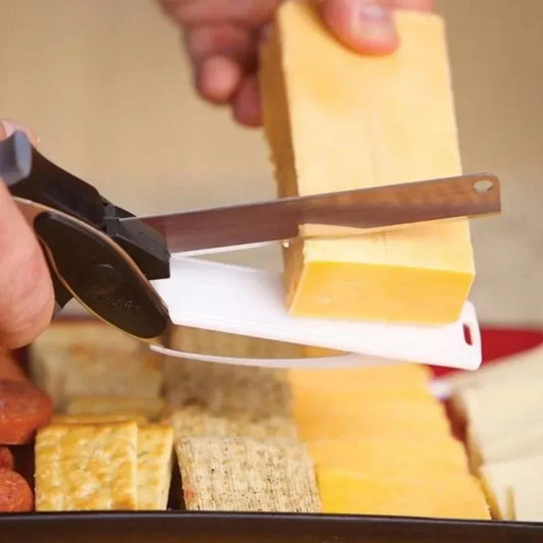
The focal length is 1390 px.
The picture puts the white plastic cutting board seen at (272, 320) at a depth of 43.1 centimeters.
Physically, the metal blade seen at (329, 213) is about 11.0 centimeters in length.
The white plastic cutting board seen at (272, 320) and the metal blade seen at (329, 213) sit about 4.3 centimeters from each other.
The longest visible dimension of the white plastic cutting board seen at (272, 320) is 10.4 centimeters.
Tip to tip, the seeded cracker seen at (247, 475) measures about 4.4 centimeters.
